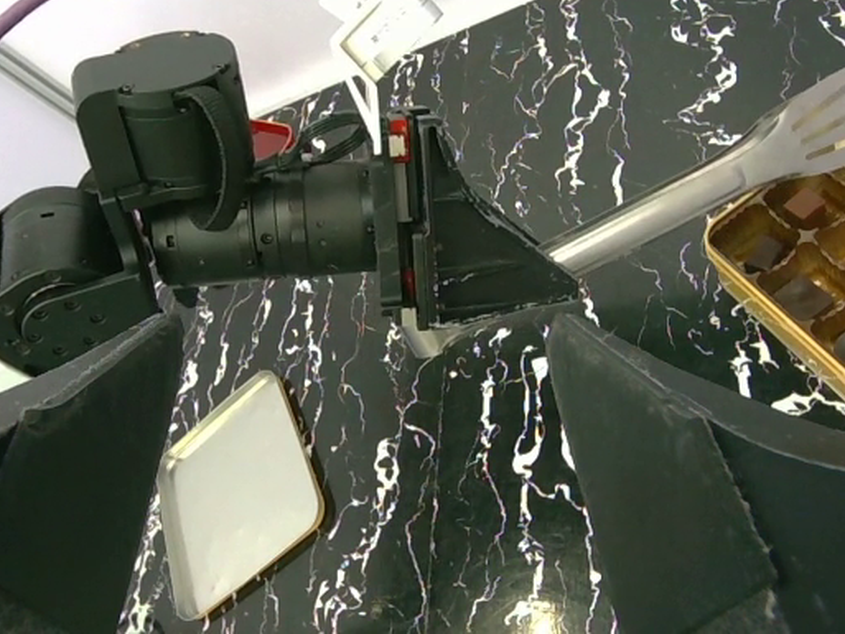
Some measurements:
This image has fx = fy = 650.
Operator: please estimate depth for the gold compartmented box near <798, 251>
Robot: about 42.4 cm
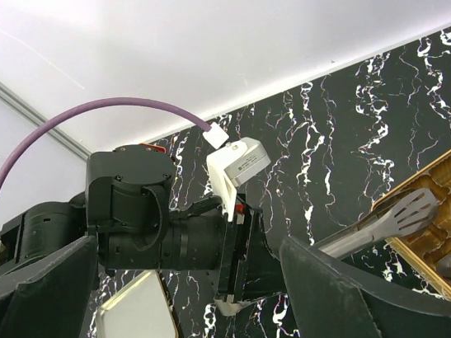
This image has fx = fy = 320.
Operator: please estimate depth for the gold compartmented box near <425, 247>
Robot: about 41.4 cm
